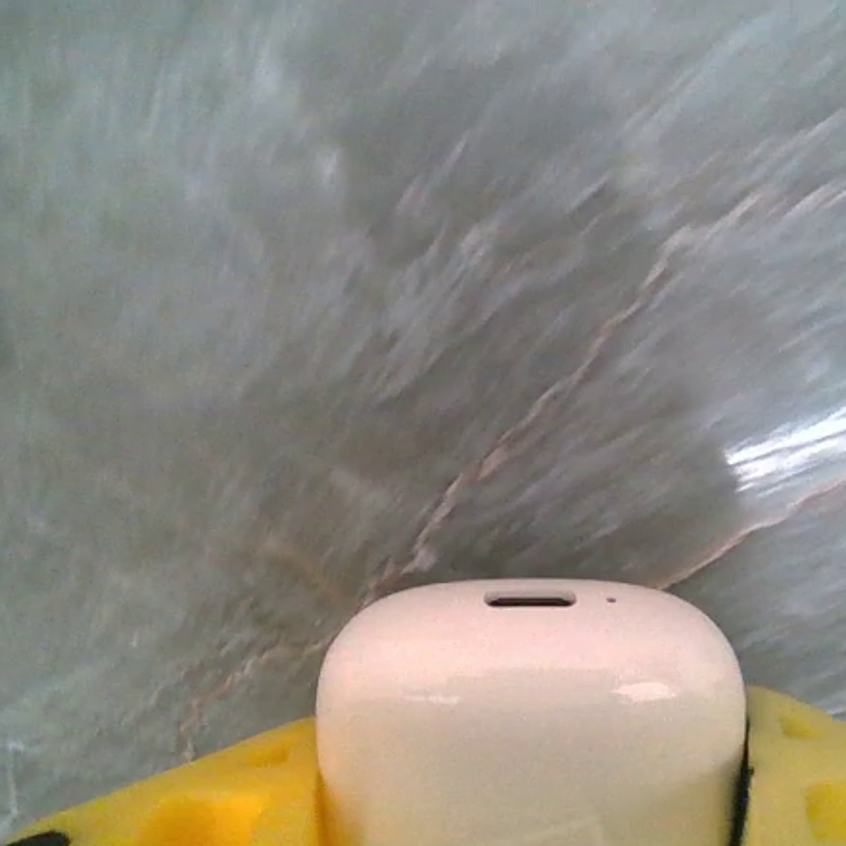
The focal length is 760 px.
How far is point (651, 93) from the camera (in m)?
0.08
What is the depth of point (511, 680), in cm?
7.0
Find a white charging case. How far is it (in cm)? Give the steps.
Position in the image: (532, 739)
Opposite edges: (319, 750), (743, 750)
Apparent size = 743 - 319 = 424 px
Physical size ≈ 4.2 cm
Depth = focal length * physical size / apparent size = 760 * 4.2 / 424 = 7.5 cm
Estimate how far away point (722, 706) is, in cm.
7.4
